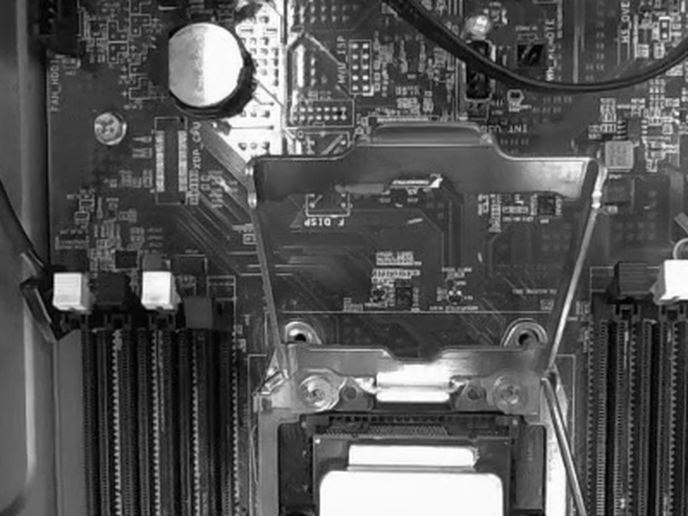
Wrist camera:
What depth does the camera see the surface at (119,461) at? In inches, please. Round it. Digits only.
6

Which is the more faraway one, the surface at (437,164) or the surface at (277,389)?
surface at (277,389)

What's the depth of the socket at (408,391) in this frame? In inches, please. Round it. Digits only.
6

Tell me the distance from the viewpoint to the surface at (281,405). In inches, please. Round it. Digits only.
6

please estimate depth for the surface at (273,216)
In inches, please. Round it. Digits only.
7

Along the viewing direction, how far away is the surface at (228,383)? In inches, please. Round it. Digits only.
6

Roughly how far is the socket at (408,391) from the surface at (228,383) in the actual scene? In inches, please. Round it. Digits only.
2

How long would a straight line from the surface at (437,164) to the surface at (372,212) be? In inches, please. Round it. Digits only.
2

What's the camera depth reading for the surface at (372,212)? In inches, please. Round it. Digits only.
7

